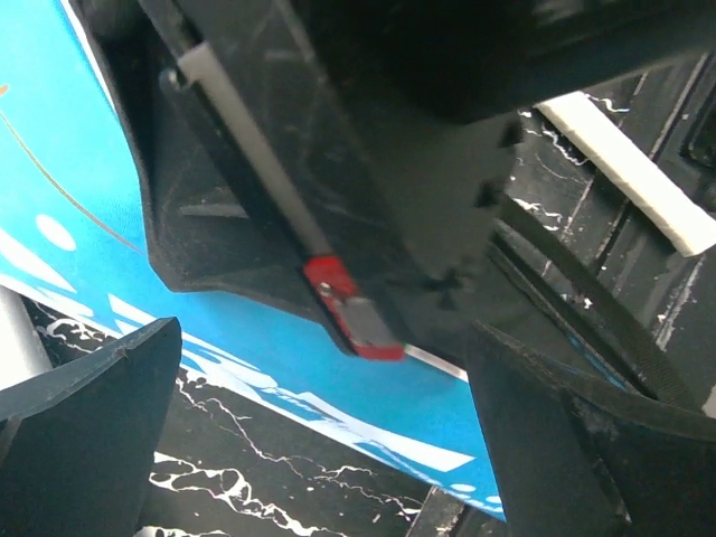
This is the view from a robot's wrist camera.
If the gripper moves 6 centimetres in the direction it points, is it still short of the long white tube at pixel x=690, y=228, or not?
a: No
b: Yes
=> b
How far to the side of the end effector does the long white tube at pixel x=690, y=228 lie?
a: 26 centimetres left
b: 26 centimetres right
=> b
